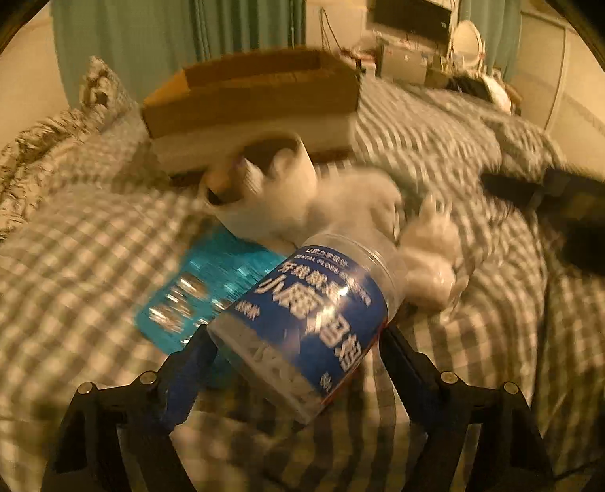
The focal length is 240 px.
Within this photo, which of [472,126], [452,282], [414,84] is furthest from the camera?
[414,84]

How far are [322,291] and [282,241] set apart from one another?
93mm

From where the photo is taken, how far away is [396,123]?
0.331 meters

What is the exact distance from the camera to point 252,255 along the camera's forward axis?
0.523 ft

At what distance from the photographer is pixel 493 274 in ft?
0.509

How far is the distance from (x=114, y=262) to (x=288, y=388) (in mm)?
144

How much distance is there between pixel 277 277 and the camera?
0.294 feet

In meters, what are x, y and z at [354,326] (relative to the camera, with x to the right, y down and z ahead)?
(0.019, 0.028, 0.082)

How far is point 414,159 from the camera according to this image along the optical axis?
257 millimetres

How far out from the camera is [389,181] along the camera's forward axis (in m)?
0.163

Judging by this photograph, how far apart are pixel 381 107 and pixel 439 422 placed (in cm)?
45.5

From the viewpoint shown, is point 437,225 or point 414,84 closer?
point 437,225

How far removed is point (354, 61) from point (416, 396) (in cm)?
192.7

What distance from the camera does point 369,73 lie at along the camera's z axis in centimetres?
142.1

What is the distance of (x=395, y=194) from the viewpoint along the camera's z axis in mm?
156

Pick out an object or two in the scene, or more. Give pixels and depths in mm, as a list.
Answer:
- blue label [307,321]: 76 mm

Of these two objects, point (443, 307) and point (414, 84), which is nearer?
point (443, 307)

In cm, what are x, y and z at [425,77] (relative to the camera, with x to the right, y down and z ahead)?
(100.5, -140.6, 145.8)
